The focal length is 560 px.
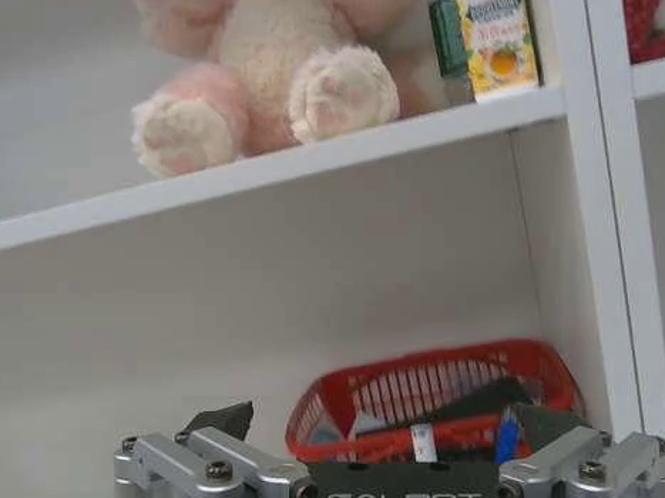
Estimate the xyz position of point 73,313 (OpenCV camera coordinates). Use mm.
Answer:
(-309, 78, 673)

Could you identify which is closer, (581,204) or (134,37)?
(581,204)

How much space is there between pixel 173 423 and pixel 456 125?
1.700 ft

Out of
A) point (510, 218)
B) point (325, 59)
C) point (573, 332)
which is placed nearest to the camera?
point (325, 59)

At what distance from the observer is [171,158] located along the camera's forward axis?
1.309ft

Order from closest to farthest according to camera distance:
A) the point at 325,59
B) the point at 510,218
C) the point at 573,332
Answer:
the point at 325,59
the point at 573,332
the point at 510,218

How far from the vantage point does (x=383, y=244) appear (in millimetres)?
597

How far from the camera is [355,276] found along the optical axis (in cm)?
60.8

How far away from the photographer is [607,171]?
1.072ft

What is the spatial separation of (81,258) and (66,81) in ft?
0.638

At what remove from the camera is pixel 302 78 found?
0.376 m

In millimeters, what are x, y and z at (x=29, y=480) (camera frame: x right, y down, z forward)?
(-399, 305, 727)

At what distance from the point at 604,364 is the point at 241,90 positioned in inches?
12.90

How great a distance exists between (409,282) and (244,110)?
0.263 metres

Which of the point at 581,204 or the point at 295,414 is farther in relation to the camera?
the point at 295,414

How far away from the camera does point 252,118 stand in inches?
17.64

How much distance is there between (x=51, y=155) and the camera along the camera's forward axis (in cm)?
64.2

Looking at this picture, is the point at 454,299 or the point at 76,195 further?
the point at 76,195

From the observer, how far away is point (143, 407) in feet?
2.229

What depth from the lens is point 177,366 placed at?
66.2 cm

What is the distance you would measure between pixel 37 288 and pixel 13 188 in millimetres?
118

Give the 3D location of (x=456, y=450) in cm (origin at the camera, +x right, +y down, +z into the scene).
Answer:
(9.4, 15.3, 40.9)
